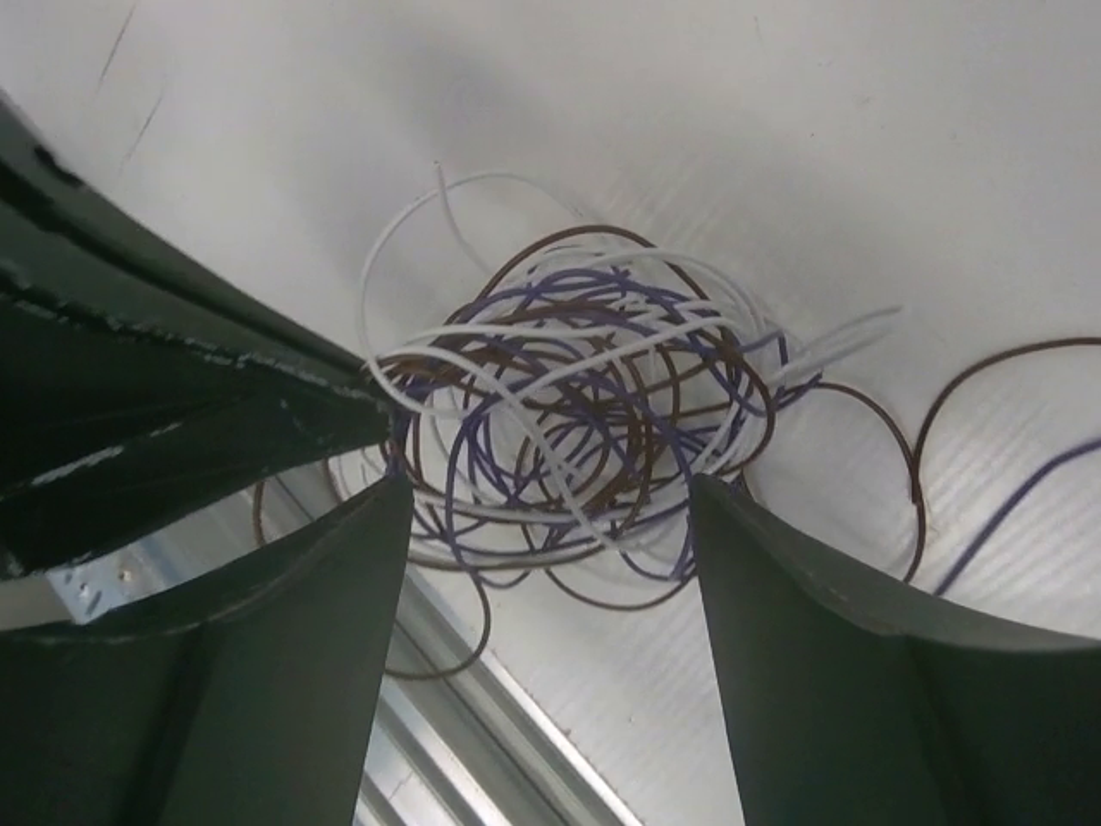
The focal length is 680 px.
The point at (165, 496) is 12.1 centimeters above the table.
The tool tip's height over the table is 8.0 centimeters.
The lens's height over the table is 21.8 centimeters.
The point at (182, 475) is 11.8 centimeters above the table.
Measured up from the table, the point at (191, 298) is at 12.9 centimeters.
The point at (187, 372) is 12.6 centimeters above the table.
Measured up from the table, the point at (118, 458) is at 13.0 centimeters.
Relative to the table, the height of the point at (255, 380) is 11.4 centimeters.
